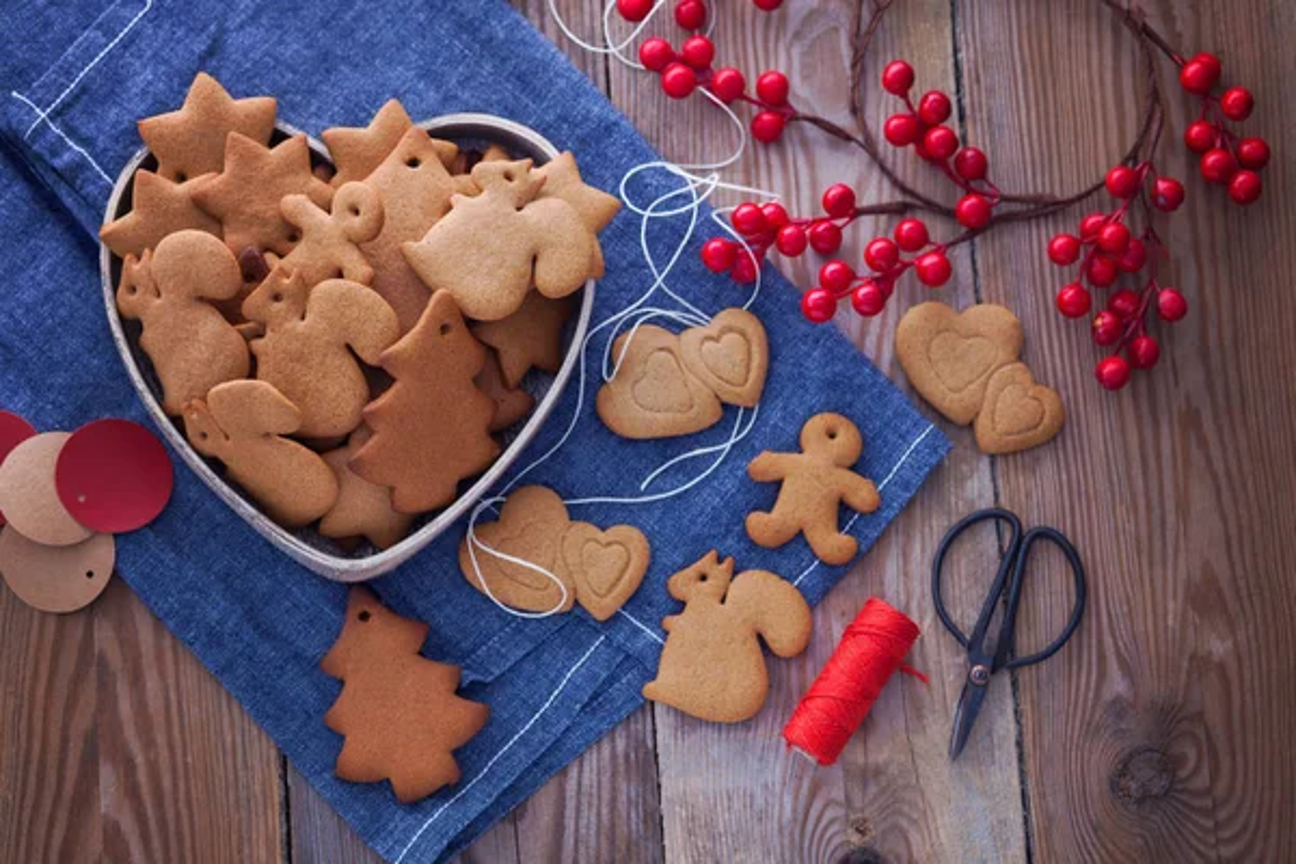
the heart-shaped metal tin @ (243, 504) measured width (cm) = 19.9
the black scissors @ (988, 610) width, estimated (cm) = 6.6
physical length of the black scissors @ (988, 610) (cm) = 10.8
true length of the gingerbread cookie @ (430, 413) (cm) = 8.9
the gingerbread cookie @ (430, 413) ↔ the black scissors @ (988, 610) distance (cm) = 26.7
